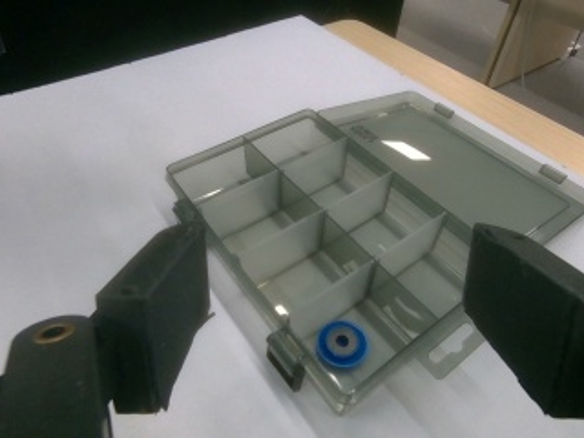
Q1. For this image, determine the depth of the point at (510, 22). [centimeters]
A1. around 142.9 cm

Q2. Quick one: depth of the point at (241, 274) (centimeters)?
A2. around 22.3 cm

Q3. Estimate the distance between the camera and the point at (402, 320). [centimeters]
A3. around 23.2 cm

